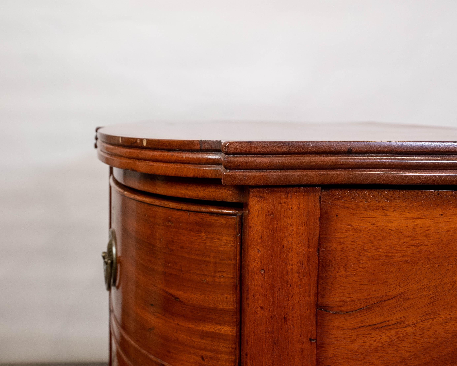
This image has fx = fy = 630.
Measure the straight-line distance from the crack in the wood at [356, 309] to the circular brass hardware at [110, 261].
10.6 inches.
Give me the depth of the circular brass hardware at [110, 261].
26.2 inches.
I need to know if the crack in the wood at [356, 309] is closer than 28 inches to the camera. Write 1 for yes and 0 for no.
1
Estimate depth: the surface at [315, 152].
19.9 inches.
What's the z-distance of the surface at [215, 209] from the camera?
21.4 inches.
